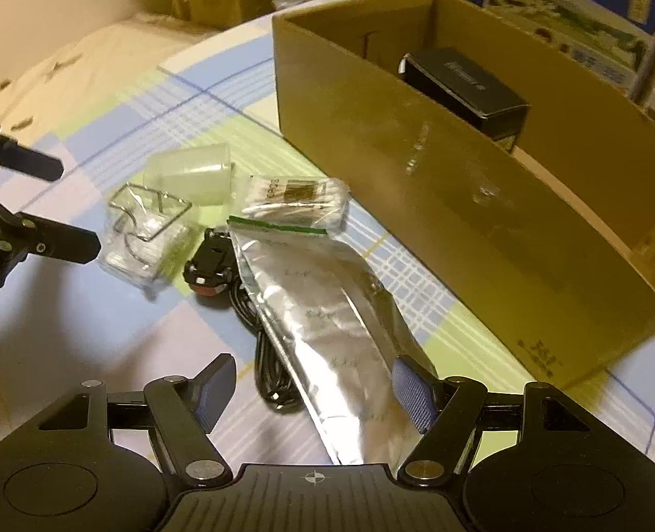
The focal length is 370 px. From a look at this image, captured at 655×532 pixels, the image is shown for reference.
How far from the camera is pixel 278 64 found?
0.28 metres

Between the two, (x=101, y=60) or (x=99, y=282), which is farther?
(x=101, y=60)

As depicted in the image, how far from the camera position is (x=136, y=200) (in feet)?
0.88

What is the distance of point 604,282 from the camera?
148 millimetres

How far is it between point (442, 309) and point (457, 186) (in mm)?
96

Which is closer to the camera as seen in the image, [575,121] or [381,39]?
[575,121]

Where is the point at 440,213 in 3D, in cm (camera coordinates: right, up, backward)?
(7.2, 3.4, -23.0)

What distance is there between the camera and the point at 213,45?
1.533ft

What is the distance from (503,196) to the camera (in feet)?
0.58

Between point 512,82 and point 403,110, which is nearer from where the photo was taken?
point 403,110

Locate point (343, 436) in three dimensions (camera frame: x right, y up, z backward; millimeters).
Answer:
(8, -80, -163)

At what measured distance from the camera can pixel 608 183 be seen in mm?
289

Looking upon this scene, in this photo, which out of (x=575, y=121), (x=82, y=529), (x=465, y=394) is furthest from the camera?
(x=575, y=121)

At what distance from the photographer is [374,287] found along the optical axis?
0.22 meters

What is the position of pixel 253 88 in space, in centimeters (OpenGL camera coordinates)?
(-8.6, 20.9, -40.2)

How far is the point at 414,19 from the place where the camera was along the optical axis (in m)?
0.33

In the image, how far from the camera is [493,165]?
0.566ft

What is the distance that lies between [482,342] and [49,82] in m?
1.53

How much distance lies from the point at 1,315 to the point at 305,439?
0.27 metres

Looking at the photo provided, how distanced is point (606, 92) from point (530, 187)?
8.31 inches

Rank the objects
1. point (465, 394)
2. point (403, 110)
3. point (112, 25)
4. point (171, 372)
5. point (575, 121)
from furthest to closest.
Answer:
point (112, 25)
point (575, 121)
point (171, 372)
point (403, 110)
point (465, 394)

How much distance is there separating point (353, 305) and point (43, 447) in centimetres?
17.2

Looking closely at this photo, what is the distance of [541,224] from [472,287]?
85mm
